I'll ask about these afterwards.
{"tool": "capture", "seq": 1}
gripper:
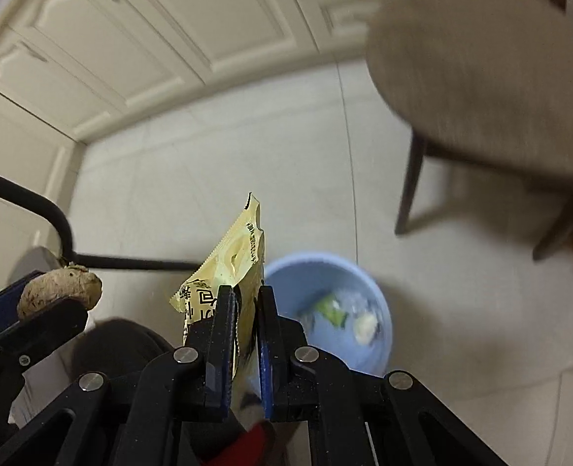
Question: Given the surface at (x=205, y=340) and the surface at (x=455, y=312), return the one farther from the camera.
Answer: the surface at (x=455, y=312)

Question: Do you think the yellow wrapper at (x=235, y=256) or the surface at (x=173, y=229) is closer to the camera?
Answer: the yellow wrapper at (x=235, y=256)

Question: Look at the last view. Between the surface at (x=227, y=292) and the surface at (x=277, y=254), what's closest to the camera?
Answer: the surface at (x=227, y=292)

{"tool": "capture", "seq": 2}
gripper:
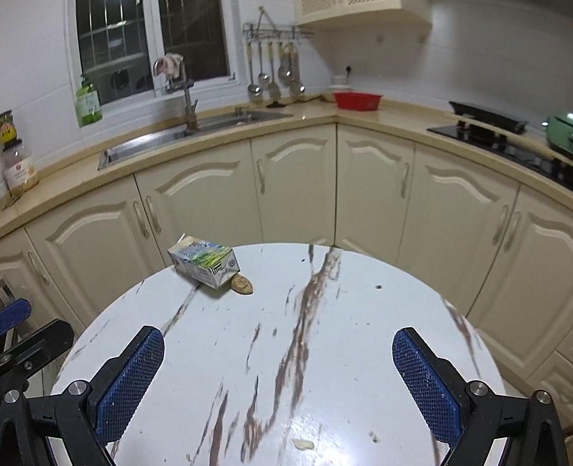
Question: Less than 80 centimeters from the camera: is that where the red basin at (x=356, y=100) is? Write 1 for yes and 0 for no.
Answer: 0

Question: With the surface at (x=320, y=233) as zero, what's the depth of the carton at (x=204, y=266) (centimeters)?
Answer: roughly -105.0 centimeters

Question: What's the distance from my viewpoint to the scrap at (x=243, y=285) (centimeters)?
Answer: roughly 37.8 centimeters

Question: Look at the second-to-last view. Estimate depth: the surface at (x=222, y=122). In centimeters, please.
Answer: roughly 99.6 centimeters

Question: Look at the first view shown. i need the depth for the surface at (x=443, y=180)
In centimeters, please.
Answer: roughly 71.0 centimeters

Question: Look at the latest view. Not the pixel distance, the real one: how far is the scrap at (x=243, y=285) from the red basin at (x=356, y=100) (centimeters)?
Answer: roughly 121.7 centimeters

